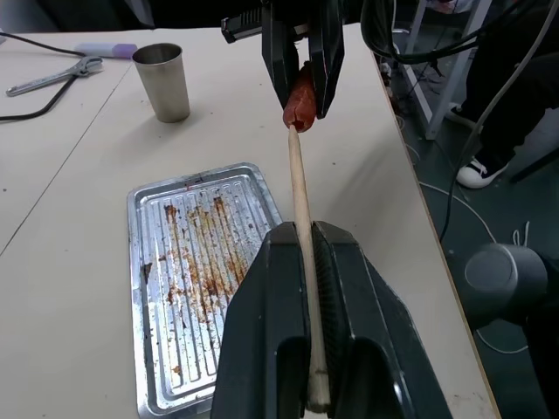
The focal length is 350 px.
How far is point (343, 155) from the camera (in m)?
0.394
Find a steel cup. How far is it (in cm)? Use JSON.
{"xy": [163, 81], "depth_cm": 40.6}
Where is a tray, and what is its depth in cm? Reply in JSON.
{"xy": [148, 262], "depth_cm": 29.6}
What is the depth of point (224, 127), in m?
0.447
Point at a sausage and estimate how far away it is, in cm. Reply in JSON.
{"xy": [300, 104], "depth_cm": 15.3}
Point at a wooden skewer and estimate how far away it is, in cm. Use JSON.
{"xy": [302, 200], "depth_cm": 10.3}
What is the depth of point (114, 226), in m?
0.333
